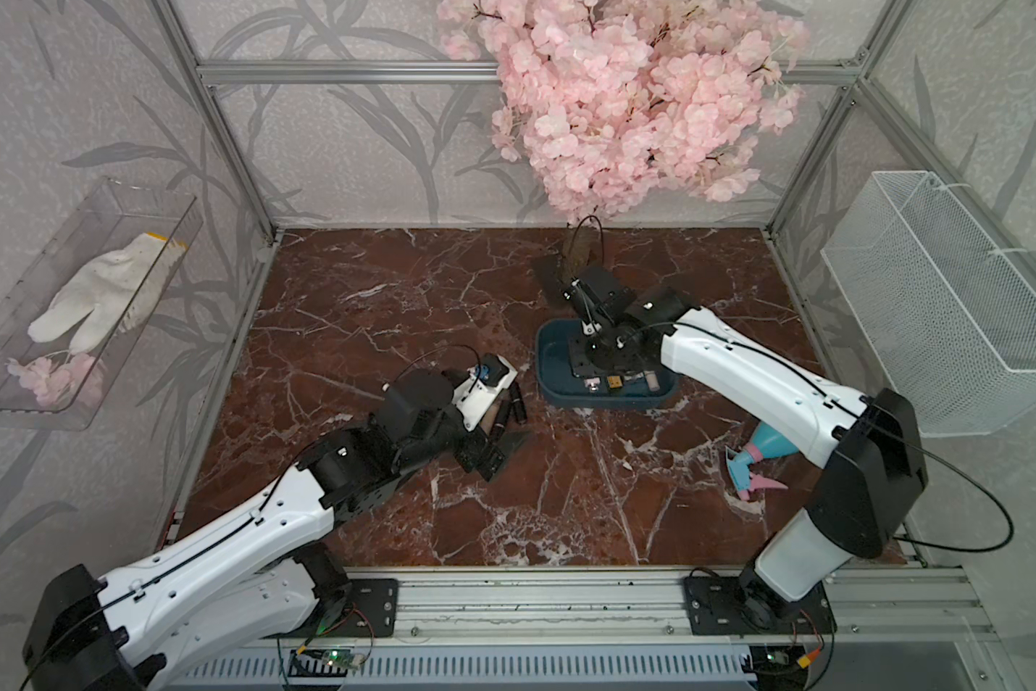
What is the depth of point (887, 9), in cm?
88.2
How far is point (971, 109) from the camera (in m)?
0.769
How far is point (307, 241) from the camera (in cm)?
121.6
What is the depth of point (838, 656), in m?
0.708
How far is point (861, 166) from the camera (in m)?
0.997
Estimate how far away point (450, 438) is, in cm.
63.3
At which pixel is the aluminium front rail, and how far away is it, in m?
(900, 605), 0.768 m
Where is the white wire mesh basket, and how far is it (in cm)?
(975, 336), 61.5 cm
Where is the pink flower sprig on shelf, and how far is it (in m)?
(80, 381), 0.569 m
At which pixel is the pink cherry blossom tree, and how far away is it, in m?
(627, 72), 0.610 m
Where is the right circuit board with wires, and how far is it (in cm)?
(777, 671), 71.7 cm
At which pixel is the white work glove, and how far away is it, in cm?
(110, 291), 68.9 cm
